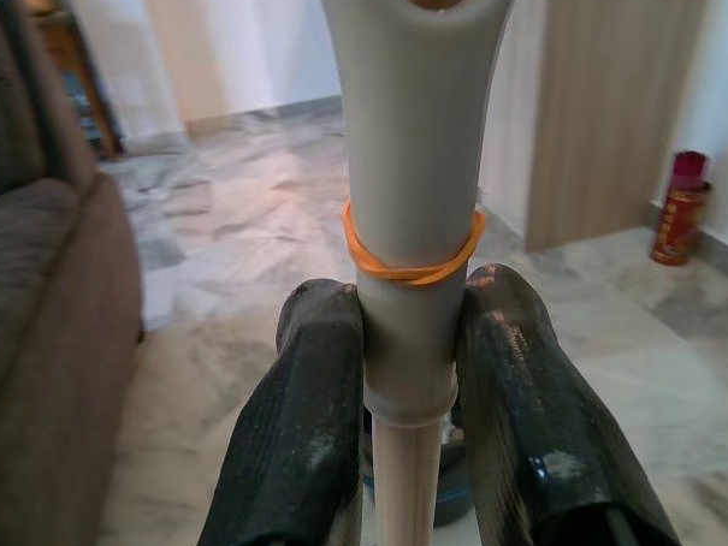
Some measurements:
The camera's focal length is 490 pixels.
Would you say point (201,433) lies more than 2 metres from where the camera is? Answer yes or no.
no
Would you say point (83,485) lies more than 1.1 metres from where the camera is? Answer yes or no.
no
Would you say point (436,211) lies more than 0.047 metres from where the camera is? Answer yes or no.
yes
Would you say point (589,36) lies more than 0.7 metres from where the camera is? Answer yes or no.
yes
